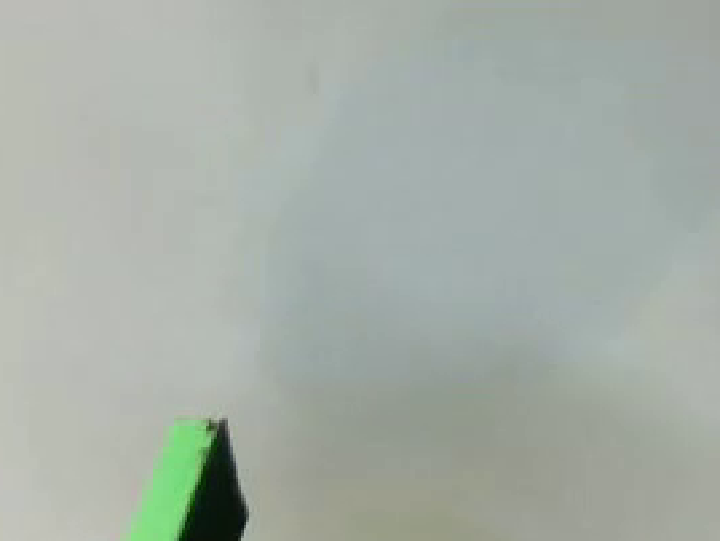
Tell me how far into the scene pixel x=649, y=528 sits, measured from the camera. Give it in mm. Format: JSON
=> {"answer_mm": 314}
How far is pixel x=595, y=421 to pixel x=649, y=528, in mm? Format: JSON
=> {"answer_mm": 43}
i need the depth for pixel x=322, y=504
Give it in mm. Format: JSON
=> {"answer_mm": 314}
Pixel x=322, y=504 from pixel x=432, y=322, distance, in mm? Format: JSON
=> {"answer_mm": 70}
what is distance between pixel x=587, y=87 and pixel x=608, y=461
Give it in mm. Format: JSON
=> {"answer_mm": 126}
